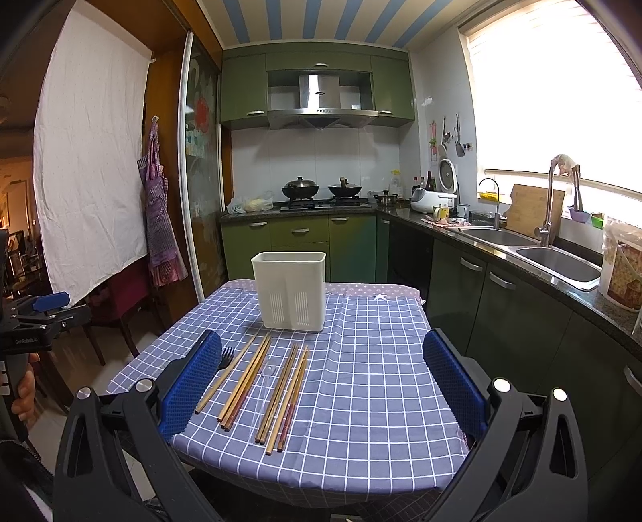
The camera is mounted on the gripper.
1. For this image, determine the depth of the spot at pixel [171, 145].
1172 millimeters.
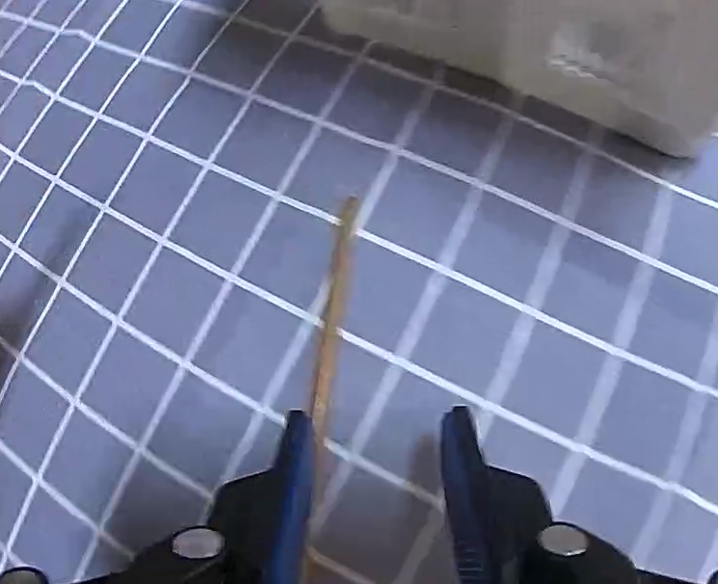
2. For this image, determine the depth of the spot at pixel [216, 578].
75 millimeters.
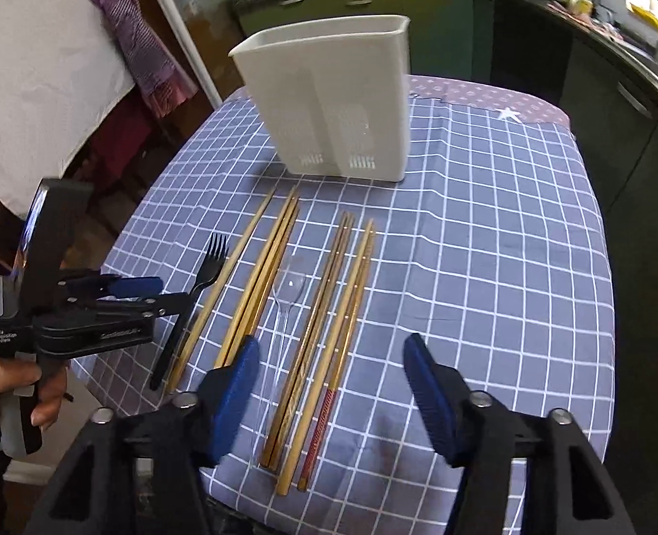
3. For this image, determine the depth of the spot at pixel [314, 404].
202 millimeters.
